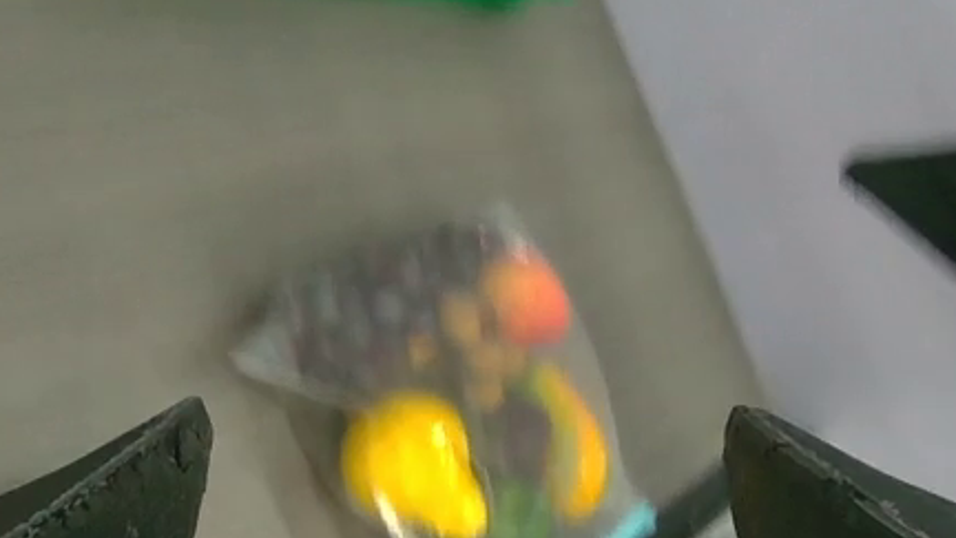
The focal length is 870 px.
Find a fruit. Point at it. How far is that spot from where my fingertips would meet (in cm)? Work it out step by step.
Where the fingertips would meet: at (476, 419), depth ≈ 14.9 cm
Fruit: at (408, 472), depth ≈ 46.9 cm
Forward = object depth − fingertip depth = 46.9 − 14.9 = 32.0 cm
Right of the fingertips ≈ -4.4 cm
Down from the fingertips ≈ 6.8 cm
Distance = √(forward² + right² + down²) = √(32.0² + (-4.4)² + 6.8²) = 33.0 cm
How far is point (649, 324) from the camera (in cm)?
74.4
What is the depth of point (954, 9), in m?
0.680
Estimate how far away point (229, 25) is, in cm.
55.0
